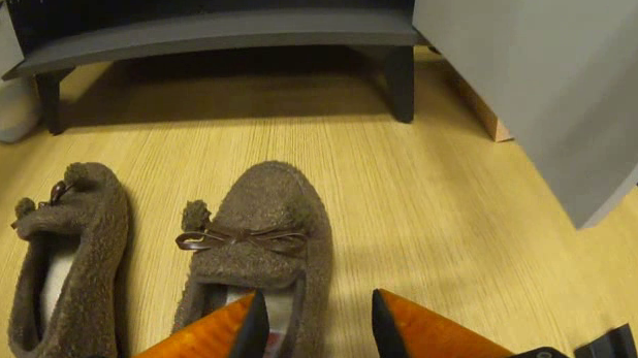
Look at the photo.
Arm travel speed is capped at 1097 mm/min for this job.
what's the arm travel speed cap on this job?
1097 mm/min
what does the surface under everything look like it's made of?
It looks like light wood or a wood-grain laminate.
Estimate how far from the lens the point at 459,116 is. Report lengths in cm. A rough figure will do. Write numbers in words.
forty-two centimetres
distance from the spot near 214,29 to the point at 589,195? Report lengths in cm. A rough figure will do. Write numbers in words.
thirty-six centimetres
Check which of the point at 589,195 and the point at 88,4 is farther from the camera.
the point at 88,4
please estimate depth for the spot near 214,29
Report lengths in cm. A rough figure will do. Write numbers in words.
thirty-one centimetres
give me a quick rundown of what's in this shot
A pair of fuzzy brown slip-on shoes with bows and pom-poms sits in front of a low dark stand, with a grey panel to the right and orange-and-black gripper fingers at the bottom.
